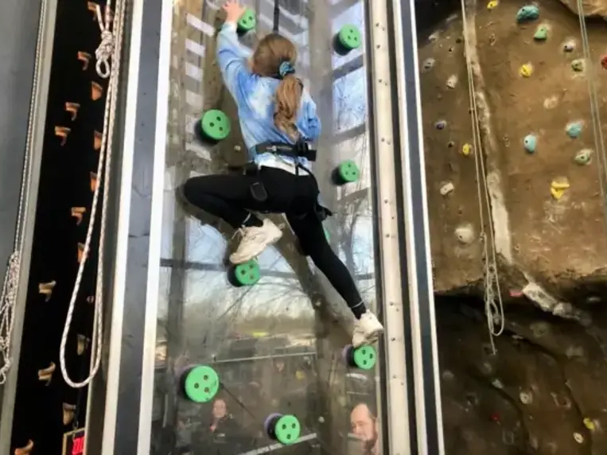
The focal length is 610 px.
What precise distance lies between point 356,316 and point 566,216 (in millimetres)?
734

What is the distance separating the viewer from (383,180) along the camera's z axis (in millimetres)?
1474

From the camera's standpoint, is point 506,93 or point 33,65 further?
point 506,93

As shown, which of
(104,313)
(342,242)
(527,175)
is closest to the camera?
(104,313)

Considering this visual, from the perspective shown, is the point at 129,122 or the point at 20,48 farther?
the point at 20,48

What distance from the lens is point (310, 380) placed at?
1394mm

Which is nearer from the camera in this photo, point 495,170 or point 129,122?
point 129,122

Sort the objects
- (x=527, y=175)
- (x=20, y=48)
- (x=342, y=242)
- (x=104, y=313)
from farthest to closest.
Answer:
(x=527, y=175)
(x=342, y=242)
(x=20, y=48)
(x=104, y=313)

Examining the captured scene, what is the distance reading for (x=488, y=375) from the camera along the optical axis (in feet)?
6.67

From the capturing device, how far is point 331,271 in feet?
4.54

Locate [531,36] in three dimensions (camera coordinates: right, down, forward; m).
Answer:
(0.69, -0.58, 1.85)

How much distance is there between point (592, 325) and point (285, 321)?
973mm

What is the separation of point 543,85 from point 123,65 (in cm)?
129

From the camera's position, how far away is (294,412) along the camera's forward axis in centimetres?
135

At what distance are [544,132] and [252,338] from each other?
1075 mm

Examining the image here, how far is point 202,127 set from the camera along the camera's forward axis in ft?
4.08

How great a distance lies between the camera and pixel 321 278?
1.47 m

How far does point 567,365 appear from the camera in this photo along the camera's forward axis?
6.04 feet

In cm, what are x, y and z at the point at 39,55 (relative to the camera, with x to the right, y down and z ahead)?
(-52, -34, 119)

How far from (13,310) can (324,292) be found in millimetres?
684

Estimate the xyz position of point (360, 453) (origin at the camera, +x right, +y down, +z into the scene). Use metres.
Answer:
(0.13, 0.51, 1.38)

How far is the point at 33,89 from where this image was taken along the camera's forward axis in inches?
46.5

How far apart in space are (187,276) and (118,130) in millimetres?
327
